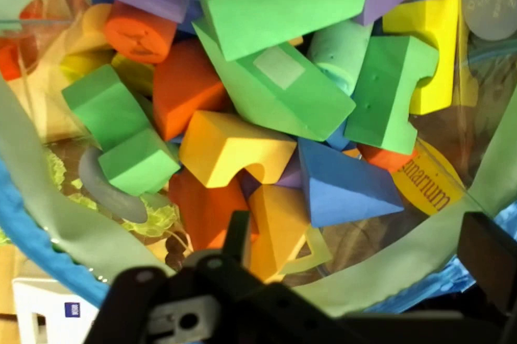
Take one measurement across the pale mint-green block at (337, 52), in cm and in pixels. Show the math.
Physical span ≈ 3.8 cm
Edges: (310, 44), (363, 60)
Apparent span = √((363 - 310)² + (60 - 44)²) = 55 px
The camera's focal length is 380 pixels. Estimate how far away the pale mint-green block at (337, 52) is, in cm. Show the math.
Distance from the camera = focal length × physical span / apparent span = 380 × 3.8 / 55 = 26.3 cm
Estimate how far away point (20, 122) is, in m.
0.175
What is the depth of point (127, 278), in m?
0.103
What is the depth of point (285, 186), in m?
0.336
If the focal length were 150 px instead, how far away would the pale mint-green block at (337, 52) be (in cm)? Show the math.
Distance from the camera = focal length × physical span / apparent span = 150 × 3.8 / 55 = 10.4 cm
